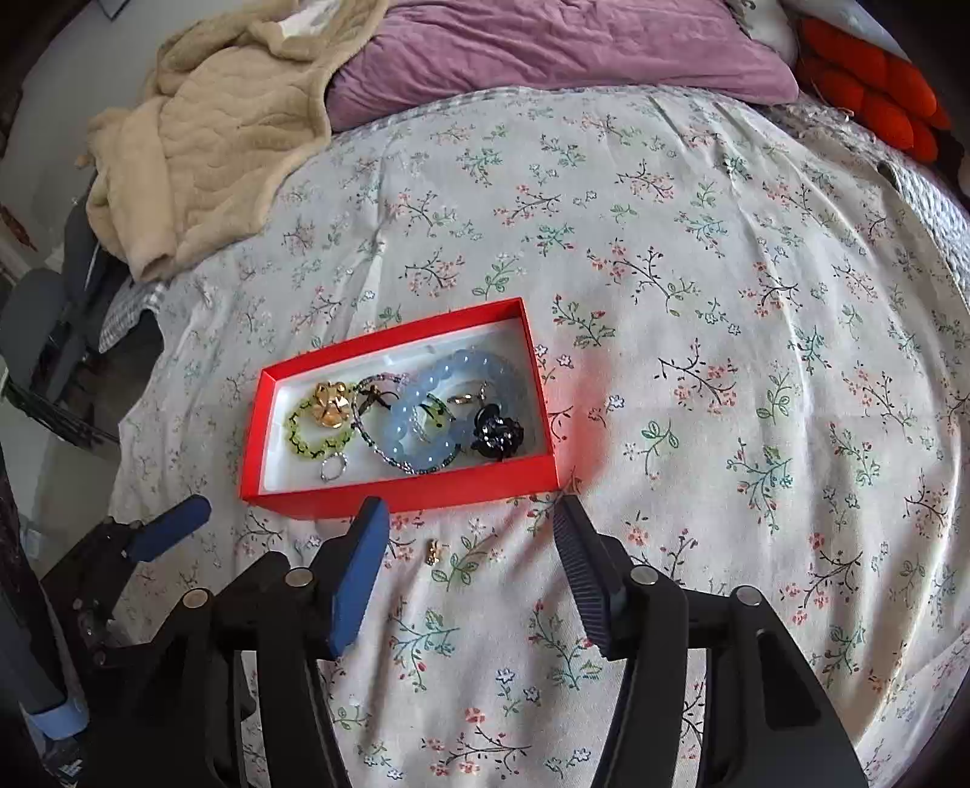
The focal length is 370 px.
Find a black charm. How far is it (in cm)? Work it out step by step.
Position in the image: (500, 436)
Edges: (475, 420), (517, 448)
Size in pixels = sqrt((517 - 475)^2 + (448 - 420)^2) = 50 px
Actual size: about 2.4 cm
Depth = focal length * actual size / size in pixels = 370 * 2.4 / 50 = 17.8 cm
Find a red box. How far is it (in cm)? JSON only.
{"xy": [513, 477], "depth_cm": 17.6}
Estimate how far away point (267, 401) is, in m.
0.230
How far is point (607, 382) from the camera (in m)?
0.218
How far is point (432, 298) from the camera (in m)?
0.289
